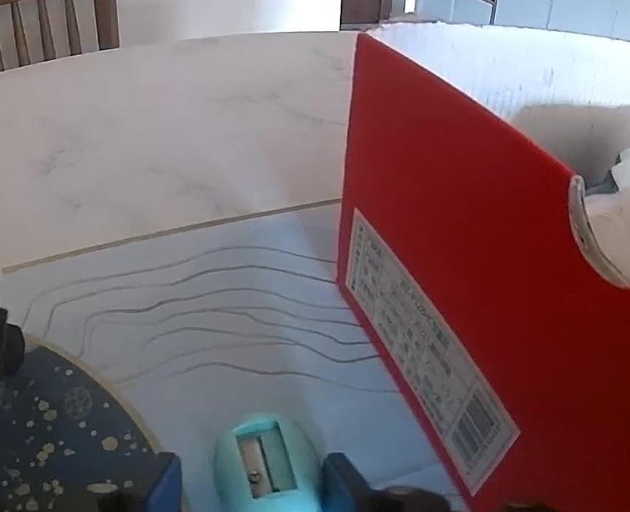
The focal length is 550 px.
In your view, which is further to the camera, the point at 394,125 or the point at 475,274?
the point at 394,125

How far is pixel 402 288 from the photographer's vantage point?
0.580 ft

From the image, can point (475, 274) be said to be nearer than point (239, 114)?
Yes

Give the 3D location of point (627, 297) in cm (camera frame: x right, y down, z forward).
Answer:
(6.0, 0.6, 9.4)

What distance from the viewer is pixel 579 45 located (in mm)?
205

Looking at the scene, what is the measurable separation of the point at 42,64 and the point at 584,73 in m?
0.42

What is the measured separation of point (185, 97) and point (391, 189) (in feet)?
0.81

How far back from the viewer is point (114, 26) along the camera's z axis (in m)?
0.94

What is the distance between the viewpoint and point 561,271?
110 mm

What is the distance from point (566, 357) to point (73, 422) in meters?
0.15

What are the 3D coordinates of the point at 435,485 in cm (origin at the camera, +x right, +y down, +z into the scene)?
(4.0, 7.2, 16.4)

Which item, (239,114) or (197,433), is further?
(239,114)

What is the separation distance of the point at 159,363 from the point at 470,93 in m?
0.15

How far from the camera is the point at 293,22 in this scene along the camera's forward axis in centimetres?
120.7

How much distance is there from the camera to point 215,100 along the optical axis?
1.209 ft

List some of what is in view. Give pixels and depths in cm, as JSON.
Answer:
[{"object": "red box", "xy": [526, 306], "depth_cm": 12.3}, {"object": "teal egg-shaped sharpener", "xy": [266, 477], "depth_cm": 12.9}]

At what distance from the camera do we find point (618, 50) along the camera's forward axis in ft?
0.70

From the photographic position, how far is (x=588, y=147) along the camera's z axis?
9.55 inches
